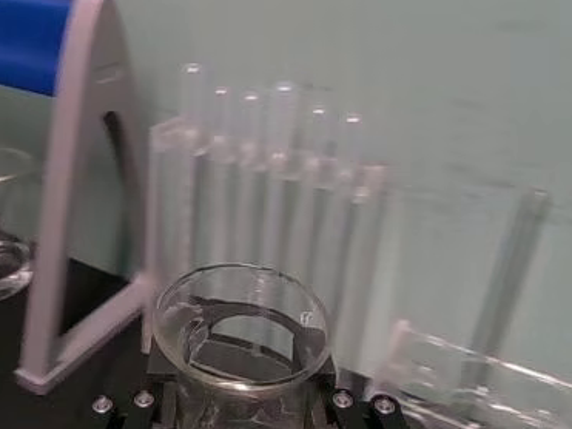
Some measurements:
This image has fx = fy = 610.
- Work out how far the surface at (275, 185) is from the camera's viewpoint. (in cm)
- About 45.4 cm.
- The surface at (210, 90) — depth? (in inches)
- The depth is 16.1 in.
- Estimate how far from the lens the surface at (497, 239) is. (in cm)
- Maybe 41.4 cm.
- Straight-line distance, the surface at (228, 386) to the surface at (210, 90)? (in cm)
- 29.6 cm or so.
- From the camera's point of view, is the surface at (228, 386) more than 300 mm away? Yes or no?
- no
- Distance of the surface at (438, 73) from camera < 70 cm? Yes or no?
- yes
